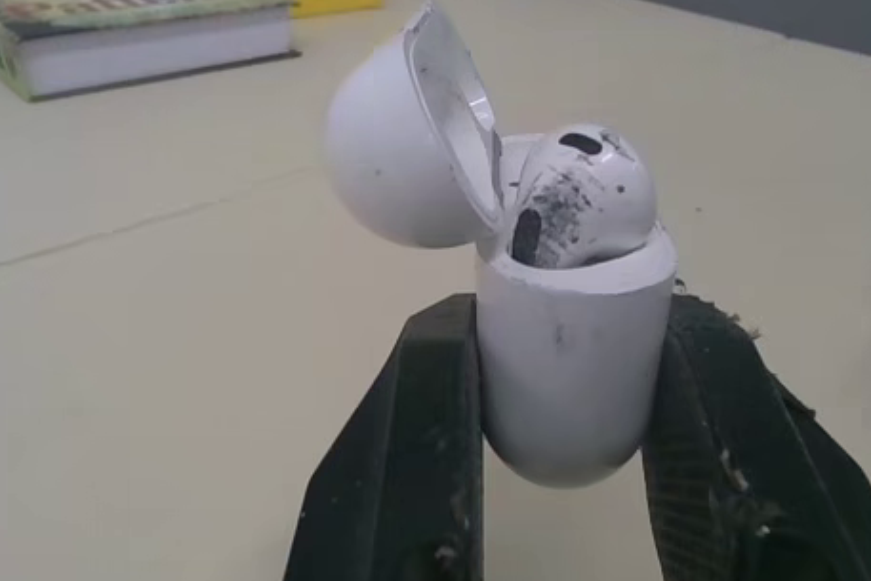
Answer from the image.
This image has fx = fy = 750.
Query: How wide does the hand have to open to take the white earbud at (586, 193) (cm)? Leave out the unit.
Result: 1.4
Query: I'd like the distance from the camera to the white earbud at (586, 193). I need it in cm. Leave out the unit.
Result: 7.2
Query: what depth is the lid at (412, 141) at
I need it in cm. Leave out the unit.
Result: 6.8
